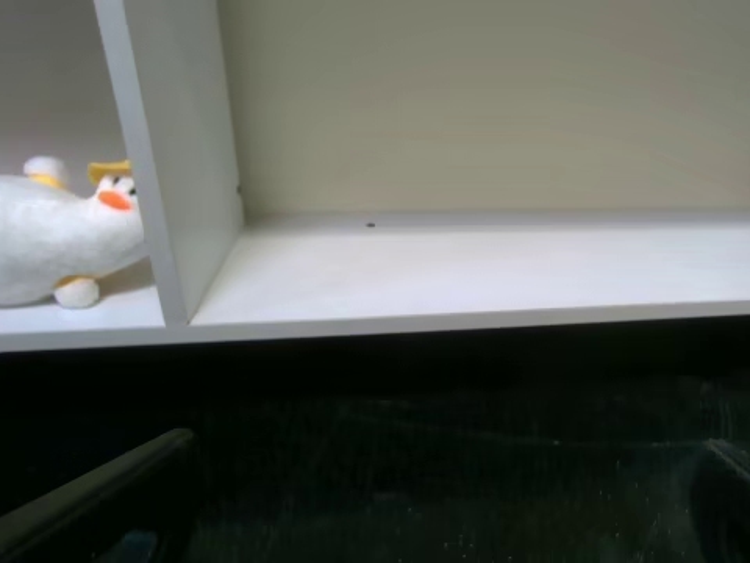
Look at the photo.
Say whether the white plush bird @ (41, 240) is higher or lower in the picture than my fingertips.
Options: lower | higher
higher
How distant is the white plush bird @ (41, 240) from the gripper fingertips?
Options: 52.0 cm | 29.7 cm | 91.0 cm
29.7 cm
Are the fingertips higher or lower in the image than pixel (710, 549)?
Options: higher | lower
higher
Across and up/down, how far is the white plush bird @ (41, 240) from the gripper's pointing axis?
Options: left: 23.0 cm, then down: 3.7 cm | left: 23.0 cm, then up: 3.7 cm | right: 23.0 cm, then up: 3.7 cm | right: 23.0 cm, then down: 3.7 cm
left: 23.0 cm, then down: 3.7 cm
